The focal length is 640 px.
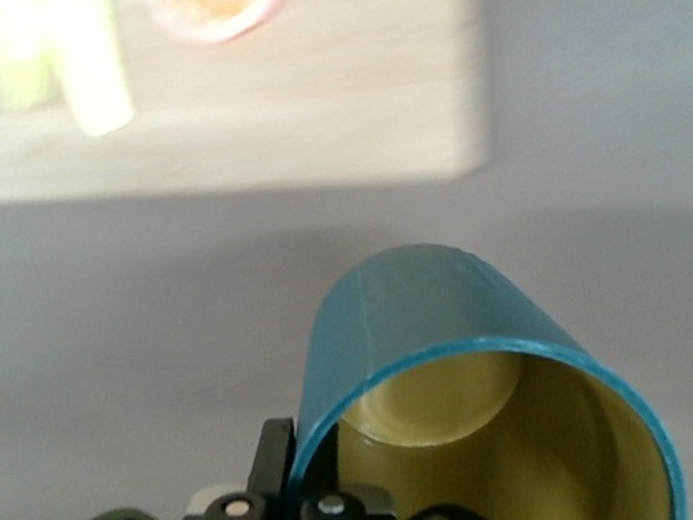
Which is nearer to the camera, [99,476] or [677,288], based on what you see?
[677,288]

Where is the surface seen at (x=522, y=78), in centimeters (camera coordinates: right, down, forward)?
(8.1, -8.4, 29.2)

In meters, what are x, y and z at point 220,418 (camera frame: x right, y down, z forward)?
(-0.068, 0.085, 0.348)

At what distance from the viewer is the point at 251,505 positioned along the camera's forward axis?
0.395 feet

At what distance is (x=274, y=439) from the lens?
151mm

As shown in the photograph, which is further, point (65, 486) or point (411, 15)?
point (65, 486)

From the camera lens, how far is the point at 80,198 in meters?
0.322

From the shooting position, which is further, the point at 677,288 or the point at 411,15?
the point at 677,288

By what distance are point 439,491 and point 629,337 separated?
0.152m

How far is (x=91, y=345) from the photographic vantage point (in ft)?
1.137

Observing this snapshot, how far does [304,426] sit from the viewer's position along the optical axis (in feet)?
0.454

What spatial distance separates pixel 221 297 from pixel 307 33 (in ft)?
0.457

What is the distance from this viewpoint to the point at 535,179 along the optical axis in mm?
302

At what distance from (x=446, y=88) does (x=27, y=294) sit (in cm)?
24.5

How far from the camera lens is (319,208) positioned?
0.316 meters

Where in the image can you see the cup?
(497, 443)

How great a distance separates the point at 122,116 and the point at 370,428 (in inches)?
7.39

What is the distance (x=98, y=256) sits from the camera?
13.09 inches
